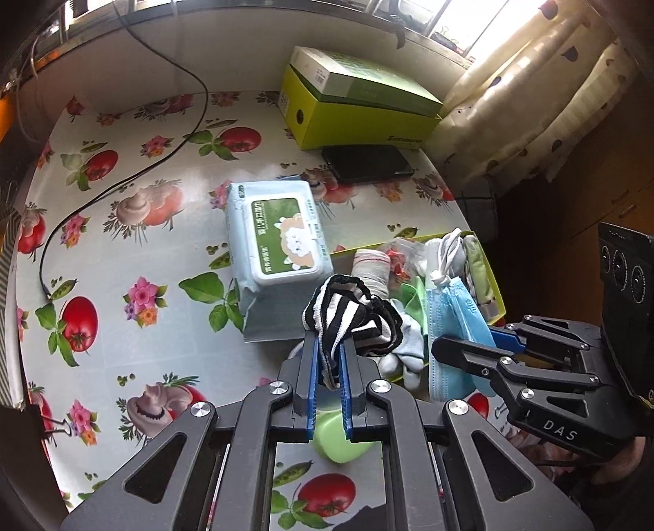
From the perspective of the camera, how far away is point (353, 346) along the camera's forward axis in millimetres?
106

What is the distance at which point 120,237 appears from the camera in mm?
238

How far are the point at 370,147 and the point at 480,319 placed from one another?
37.4 centimetres

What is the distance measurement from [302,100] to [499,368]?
1.308ft

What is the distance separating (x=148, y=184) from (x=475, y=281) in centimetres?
49.5

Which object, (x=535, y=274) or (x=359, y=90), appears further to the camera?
(x=535, y=274)

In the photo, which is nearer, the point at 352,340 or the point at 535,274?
the point at 352,340

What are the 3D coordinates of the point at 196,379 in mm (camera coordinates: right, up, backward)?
(-133, -109, -219)

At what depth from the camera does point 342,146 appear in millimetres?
389

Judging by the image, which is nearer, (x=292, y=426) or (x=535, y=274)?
(x=292, y=426)

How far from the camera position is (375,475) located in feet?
0.748

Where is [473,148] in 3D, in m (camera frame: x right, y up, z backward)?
(0.345, 0.291, -0.457)

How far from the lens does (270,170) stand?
338 mm

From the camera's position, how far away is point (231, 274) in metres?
0.270

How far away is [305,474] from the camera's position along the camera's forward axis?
211 mm

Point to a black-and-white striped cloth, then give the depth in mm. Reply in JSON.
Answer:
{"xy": [352, 315], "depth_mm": 120}

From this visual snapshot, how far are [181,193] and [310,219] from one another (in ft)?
0.617

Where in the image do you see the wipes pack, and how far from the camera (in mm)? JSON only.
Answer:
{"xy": [278, 241], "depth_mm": 226}

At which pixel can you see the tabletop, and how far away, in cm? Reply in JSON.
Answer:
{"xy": [135, 253], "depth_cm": 23.9}

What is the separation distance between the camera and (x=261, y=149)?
349 mm
